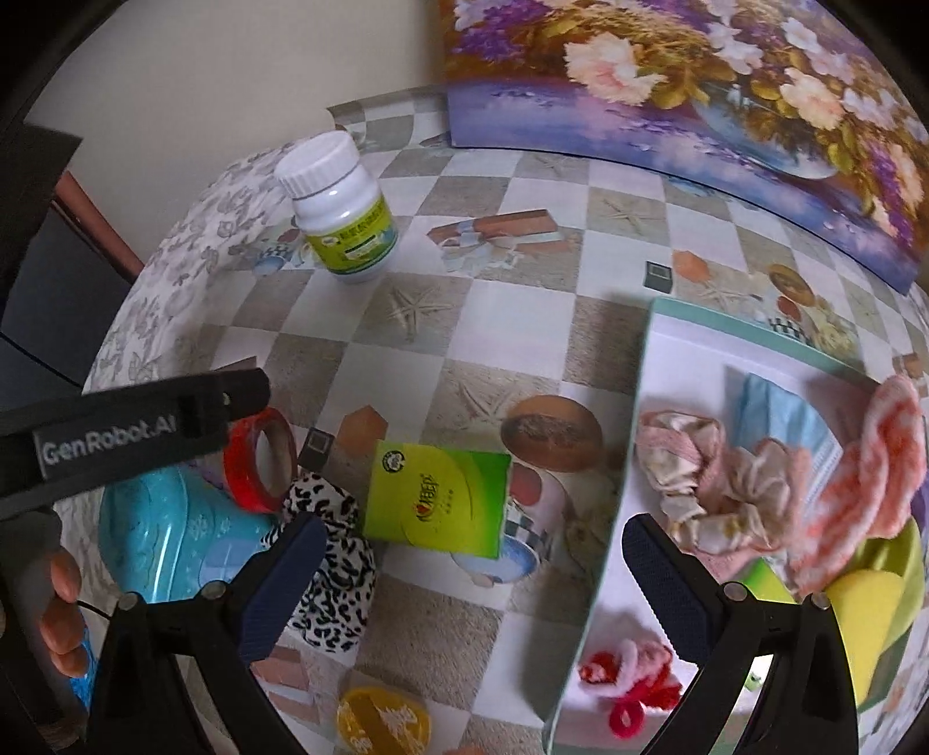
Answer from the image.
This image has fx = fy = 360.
If a tool sweeps the pink scrunchie rightward in the camera image, does the pink scrunchie get closer to the green tissue pack?
Answer: no
If you stood behind the lens, would the pink scrunchie be on your right compared to the green tissue pack?
Answer: yes
With pixel x increasing to the right, is the image centre's x minus the green-rimmed tray at x=633, y=442's x-coordinate positive or negative?
Answer: negative
To set a sponge in the opposite half of the image from the part of the green-rimmed tray at x=633, y=442, should the robot put it in the right or left half?
Answer: left
